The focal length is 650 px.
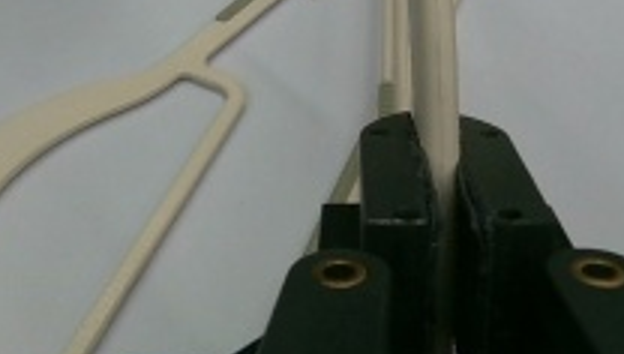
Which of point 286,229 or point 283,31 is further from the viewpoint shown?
point 283,31

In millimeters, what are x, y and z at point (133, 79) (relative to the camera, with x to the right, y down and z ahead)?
(-63, -35, 238)

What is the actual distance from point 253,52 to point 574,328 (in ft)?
0.680

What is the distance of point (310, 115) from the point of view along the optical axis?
0.241 metres

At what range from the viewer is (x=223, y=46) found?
253 mm

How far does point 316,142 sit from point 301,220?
1.27 inches

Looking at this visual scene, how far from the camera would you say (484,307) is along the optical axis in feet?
0.256

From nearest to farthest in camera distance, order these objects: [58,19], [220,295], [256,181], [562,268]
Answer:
[562,268] < [220,295] < [256,181] < [58,19]

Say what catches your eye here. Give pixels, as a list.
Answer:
- thin cream bar [436, 40]

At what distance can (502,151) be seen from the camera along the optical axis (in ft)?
0.306

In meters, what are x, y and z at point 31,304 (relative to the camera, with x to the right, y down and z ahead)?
(-0.078, 0.035, 0.193)

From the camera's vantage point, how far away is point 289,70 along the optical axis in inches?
9.89

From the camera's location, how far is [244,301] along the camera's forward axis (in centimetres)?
20.1

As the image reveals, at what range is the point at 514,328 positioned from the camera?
0.256 ft

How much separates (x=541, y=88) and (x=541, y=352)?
0.686ft

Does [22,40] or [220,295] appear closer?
[220,295]

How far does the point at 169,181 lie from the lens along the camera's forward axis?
0.719 ft

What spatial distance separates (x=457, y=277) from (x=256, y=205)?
0.453 feet
